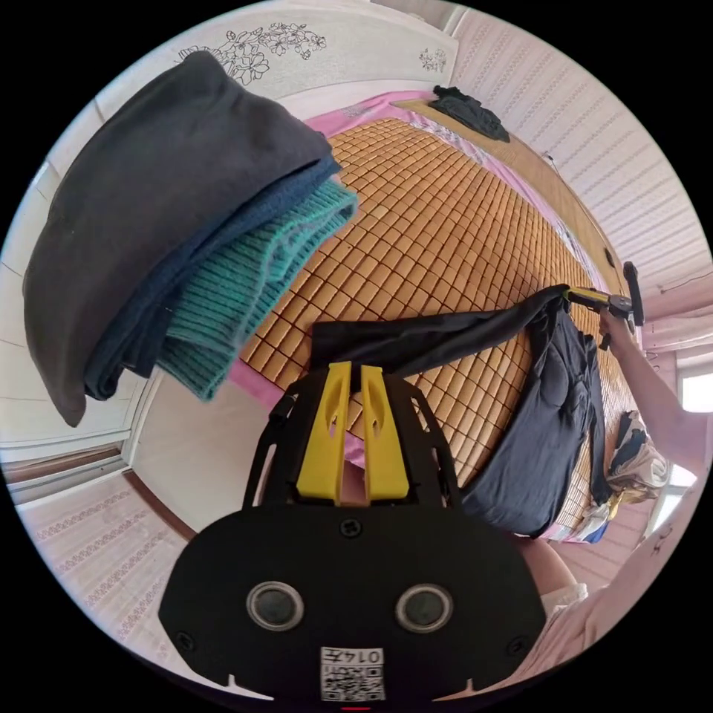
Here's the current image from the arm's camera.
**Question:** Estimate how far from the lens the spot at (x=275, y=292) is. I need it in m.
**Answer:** Around 0.210m.

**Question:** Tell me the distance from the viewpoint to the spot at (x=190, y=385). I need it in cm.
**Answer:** Around 16.1cm.

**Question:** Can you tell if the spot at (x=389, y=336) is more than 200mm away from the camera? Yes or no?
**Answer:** Yes.

